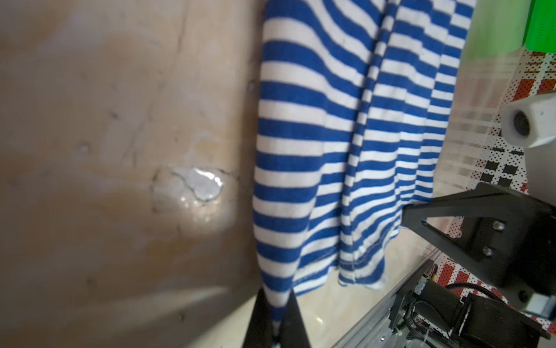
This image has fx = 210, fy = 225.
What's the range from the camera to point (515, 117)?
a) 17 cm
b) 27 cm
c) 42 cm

a

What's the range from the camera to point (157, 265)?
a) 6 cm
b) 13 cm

a

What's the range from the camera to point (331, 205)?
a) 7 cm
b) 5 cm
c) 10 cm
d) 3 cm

c

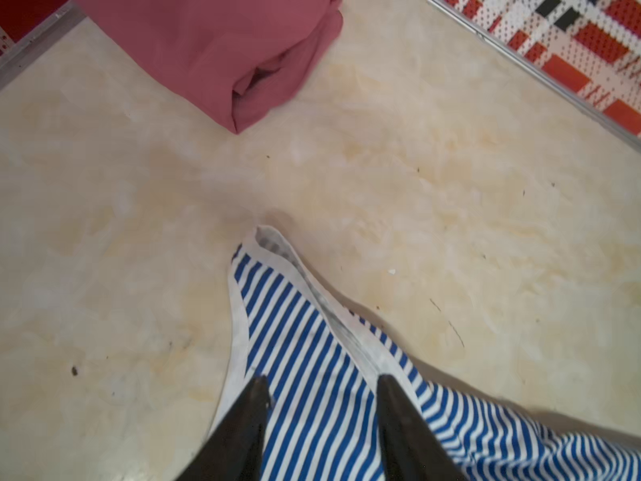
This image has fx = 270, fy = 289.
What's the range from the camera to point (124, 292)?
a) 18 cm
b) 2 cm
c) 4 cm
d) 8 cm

a

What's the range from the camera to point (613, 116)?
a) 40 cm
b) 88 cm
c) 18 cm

a

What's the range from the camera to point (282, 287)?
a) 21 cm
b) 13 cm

a

